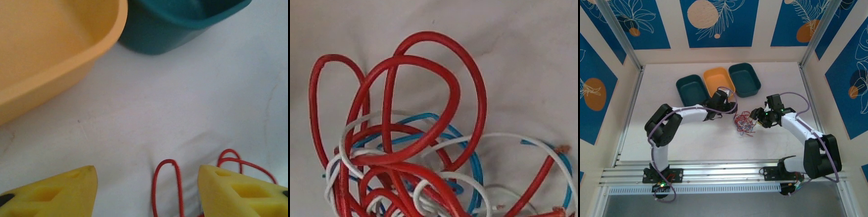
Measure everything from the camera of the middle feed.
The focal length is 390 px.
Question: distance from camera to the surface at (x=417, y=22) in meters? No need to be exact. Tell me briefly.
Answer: 0.17 meters.

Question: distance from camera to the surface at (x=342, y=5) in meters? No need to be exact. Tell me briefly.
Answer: 0.20 meters.

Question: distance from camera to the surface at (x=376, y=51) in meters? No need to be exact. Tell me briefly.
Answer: 0.19 meters.

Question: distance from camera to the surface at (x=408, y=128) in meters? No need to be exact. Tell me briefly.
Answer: 0.17 meters.

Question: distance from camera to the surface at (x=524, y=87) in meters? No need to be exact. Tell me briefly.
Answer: 0.14 meters.

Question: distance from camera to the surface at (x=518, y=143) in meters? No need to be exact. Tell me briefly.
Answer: 0.15 meters.

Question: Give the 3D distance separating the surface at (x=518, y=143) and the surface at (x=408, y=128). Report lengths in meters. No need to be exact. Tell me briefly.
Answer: My estimate is 0.05 meters.

